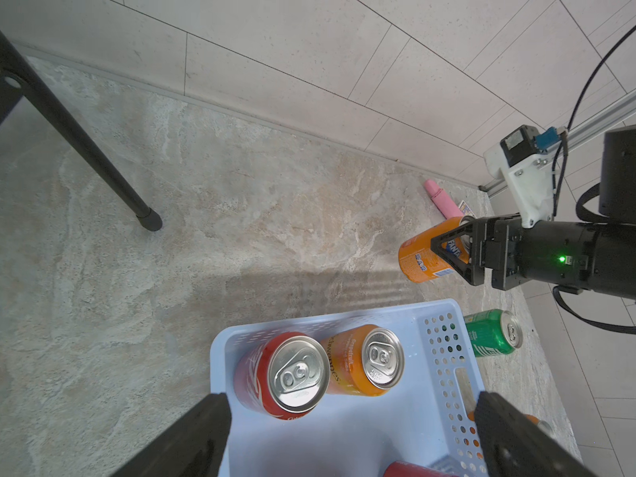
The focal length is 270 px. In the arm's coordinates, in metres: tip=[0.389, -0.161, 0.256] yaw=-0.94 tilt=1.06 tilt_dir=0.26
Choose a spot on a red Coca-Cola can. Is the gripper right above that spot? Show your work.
Red Coca-Cola can: pixel (282, 376)
Going straight down, the gripper lands at: (252, 402)
Offset right in the image ≈ 0.015 m
Offset up in the image ≈ 0.017 m
Image right, in the arm's axes = (cos(yaw), sin(yaw)) = (cos(-0.94), sin(-0.94)) = (0.590, -0.808)
Image up, in the arm's axes = (-sin(yaw), cos(yaw)) = (0.808, 0.590)
Move = offset right × image right + offset up × image up = 0.015 × (0.590, -0.808) + 0.017 × (0.808, 0.590) = (0.023, -0.002) m
New position = tip + move = (0.389, -0.161) + (0.023, -0.002) = (0.412, -0.163) m
Length of the move = √(0.023² + (-0.002)²) = 0.023 m
Lined up (within 0.02 m)? 0.023 ≥ 0.02, so no
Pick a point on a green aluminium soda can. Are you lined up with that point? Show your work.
Green aluminium soda can: pixel (493, 326)
Going straight down, the gripper lands at: (252, 402)
Offset right in the image ≈ 0.324 m
Offset up in the image ≈ 0.088 m
Image right, in the arm's axes = (cos(yaw), sin(yaw)) = (cos(-0.94), sin(-0.94)) = (0.590, -0.808)
Image up, in the arm's axes = (-sin(yaw), cos(yaw)) = (0.808, 0.590)
Move = offset right × image right + offset up × image up = 0.324 × (0.590, -0.808) + 0.088 × (0.808, 0.590) = (0.262, -0.210) m
New position = tip + move = (0.389, -0.161) + (0.262, -0.210) = (0.651, -0.371) m
Length of the move = √(0.262² + (-0.210)²) = 0.336 m
Lined up (within 0.02 m)? 0.336 ≥ 0.02, so no
